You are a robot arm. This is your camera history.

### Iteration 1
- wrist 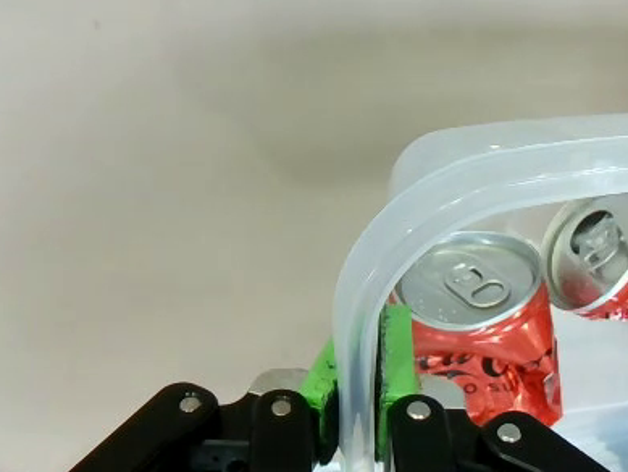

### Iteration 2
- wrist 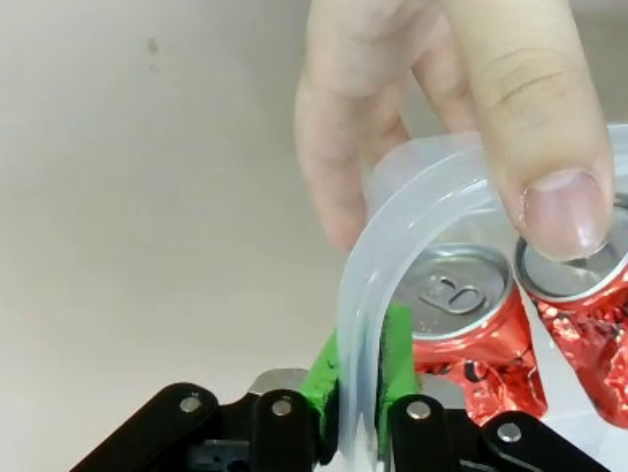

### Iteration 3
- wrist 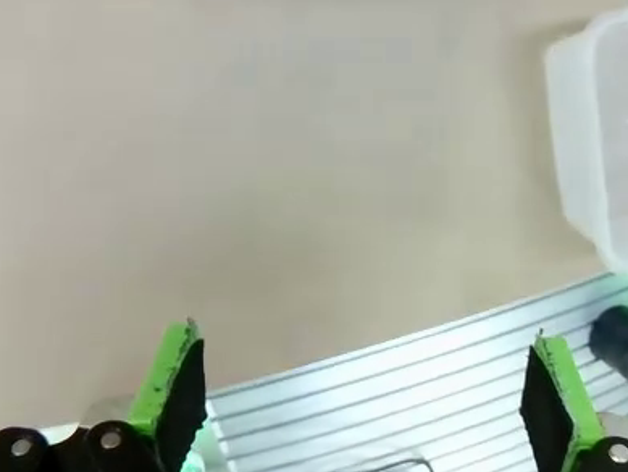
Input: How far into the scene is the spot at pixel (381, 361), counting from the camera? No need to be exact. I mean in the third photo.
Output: 27 inches.
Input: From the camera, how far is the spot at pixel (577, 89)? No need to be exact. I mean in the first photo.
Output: Looks like 13 inches.
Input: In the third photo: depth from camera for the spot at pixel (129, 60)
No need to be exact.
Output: I'd estimate 17 inches.
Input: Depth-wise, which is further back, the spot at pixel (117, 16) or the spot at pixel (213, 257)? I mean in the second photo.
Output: The spot at pixel (213, 257), it's more distant.
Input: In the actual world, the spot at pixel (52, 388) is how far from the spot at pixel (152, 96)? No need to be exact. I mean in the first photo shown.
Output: Best guess: 9 inches.
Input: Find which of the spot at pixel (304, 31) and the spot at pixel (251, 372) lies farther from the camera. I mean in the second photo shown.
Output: My answer is the spot at pixel (251, 372).
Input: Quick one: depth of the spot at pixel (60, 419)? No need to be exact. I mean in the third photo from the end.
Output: Maybe 16 inches.
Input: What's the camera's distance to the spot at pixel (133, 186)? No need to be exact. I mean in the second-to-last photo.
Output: About 14 inches from the camera.
